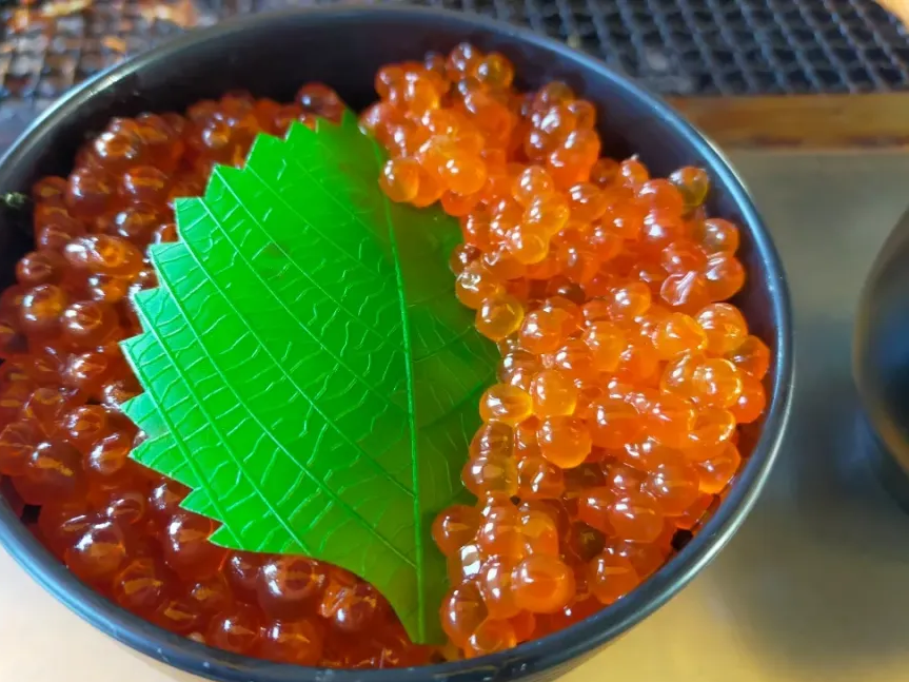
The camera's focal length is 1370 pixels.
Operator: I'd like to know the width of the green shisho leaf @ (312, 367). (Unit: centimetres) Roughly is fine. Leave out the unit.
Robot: 5
